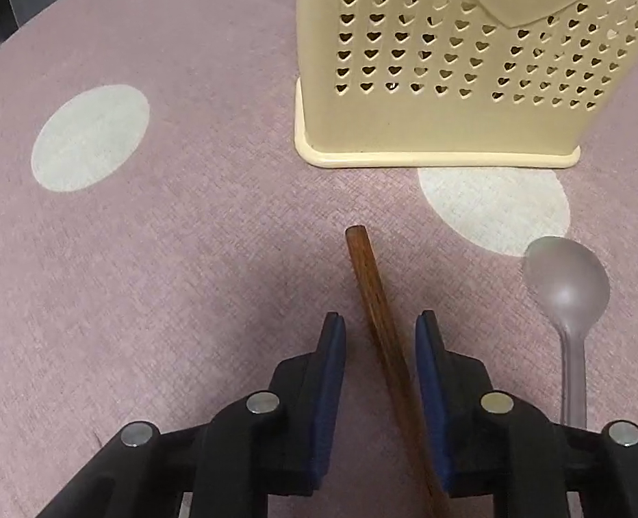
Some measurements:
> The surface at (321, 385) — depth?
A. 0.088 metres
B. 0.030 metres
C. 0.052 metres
A
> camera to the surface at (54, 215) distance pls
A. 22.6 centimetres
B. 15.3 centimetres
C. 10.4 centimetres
B
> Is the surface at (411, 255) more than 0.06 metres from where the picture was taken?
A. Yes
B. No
A
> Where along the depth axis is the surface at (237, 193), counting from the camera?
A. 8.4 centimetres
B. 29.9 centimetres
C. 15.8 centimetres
C
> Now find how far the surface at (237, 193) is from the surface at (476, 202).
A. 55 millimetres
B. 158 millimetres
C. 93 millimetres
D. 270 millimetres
C
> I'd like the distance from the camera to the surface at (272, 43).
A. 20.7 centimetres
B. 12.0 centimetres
A
